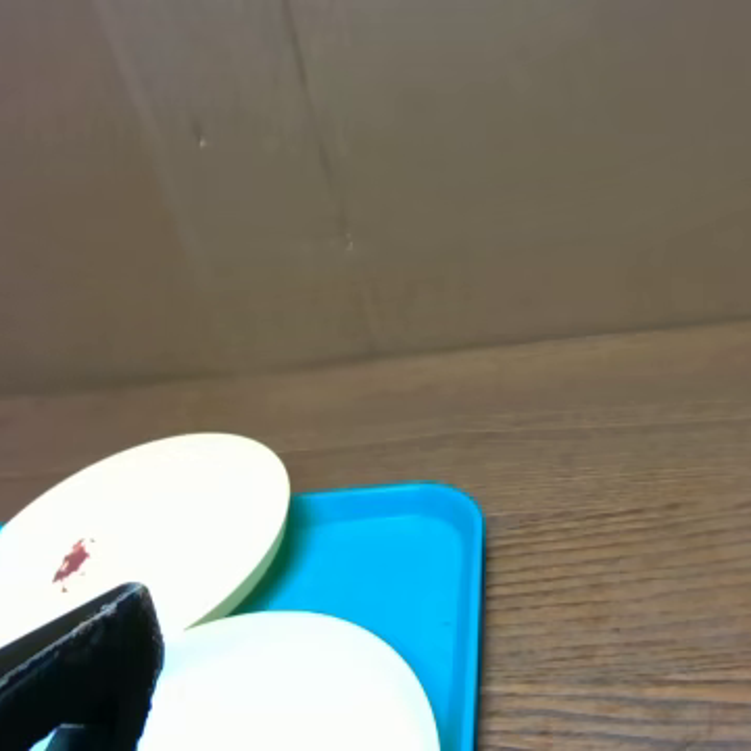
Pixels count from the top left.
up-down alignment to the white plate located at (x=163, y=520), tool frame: Down by 19.4 centimeters
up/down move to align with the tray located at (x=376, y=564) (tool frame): Down by 18.3 centimeters
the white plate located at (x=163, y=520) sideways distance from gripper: Left by 20.4 centimeters
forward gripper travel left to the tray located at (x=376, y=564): 22.7 centimeters
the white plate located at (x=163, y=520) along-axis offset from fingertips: 28.0 centimeters
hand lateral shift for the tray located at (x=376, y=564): Left by 5.9 centimeters
